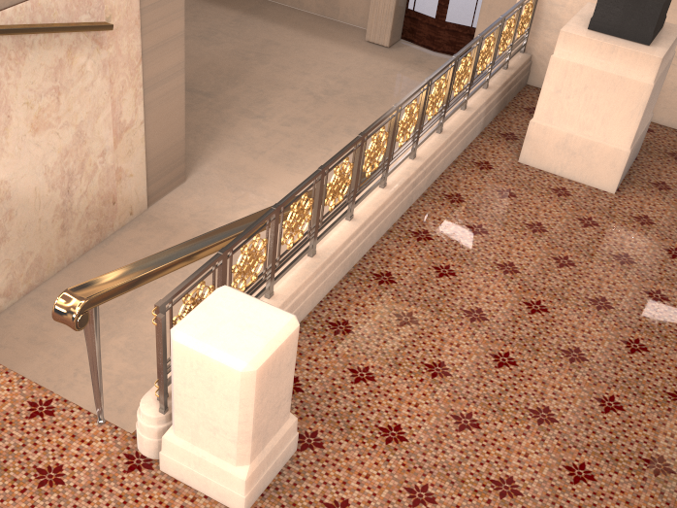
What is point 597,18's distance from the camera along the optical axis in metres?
5.75

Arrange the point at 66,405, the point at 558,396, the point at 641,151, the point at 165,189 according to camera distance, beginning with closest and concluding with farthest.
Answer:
the point at 66,405, the point at 558,396, the point at 641,151, the point at 165,189

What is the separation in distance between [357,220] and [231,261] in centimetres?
136

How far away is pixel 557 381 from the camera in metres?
4.43

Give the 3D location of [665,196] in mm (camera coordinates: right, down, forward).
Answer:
(2258, -384, 6120)

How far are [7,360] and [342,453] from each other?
5.46 metres

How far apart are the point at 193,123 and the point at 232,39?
125 inches

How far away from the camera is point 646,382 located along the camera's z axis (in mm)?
4504

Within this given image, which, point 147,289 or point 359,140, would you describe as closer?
point 359,140

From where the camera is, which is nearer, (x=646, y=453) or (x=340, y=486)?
(x=340, y=486)

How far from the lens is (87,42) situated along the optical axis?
8656 mm

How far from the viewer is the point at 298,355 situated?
436 cm

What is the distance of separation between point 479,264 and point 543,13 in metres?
2.83

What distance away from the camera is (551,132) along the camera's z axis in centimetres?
608

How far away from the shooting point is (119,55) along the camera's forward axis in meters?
9.18

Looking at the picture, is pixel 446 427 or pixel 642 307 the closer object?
pixel 446 427

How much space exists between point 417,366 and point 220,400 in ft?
4.75

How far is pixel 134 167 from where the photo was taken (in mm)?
10091

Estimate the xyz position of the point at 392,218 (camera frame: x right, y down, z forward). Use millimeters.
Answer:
(332, -218, 5391)

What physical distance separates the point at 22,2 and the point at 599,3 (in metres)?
4.93

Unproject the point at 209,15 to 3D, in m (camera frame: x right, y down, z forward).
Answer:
(-2.36, -4.30, 15.94)

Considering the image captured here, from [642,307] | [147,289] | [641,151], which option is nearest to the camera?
[642,307]

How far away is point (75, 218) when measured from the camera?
9.39 metres
